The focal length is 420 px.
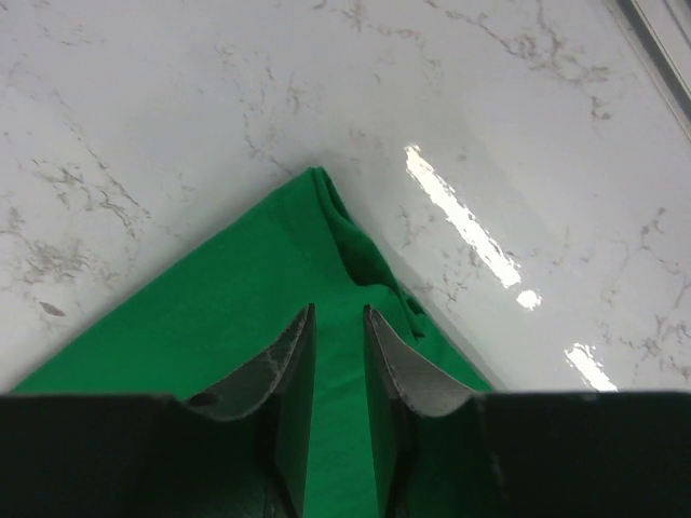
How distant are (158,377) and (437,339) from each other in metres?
0.148

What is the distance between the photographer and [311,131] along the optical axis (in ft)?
0.599

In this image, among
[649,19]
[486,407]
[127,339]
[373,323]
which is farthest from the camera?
[127,339]

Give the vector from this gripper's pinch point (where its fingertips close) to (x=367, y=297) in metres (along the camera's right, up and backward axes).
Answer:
(0.013, 0.003, -0.047)

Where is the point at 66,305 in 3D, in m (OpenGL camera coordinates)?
(-0.145, -0.024, -0.219)

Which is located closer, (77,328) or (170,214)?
(170,214)

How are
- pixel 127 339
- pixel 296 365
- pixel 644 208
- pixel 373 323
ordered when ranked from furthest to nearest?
pixel 127 339 > pixel 644 208 > pixel 373 323 > pixel 296 365

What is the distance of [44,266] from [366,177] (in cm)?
16.8

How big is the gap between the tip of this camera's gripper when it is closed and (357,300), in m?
0.048

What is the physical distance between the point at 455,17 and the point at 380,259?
4.07 inches

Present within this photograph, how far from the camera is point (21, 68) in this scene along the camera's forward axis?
7.07 inches

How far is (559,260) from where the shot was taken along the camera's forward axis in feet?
0.646

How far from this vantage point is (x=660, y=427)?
0.032 metres

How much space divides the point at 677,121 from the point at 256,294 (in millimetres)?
199

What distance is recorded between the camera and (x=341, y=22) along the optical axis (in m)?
0.168

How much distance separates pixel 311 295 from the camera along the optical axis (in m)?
0.199

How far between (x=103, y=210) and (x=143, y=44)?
78 millimetres

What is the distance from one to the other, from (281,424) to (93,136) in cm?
17.0

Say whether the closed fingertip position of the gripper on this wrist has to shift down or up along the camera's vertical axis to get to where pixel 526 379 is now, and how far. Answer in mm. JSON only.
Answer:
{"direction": "down", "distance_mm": 42}

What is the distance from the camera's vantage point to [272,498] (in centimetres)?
7.4

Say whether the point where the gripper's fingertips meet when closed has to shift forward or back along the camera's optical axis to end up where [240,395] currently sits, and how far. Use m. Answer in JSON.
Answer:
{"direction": "back", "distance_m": 0.072}

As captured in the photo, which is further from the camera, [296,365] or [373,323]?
[373,323]

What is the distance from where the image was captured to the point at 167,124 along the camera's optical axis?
18.5 cm

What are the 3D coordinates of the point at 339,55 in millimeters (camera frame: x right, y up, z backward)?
(-2, 84, -172)

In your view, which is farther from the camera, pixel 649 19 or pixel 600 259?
pixel 600 259

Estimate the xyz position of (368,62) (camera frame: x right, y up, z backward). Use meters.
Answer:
(0.010, 0.081, -0.172)

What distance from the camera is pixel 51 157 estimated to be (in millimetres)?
192
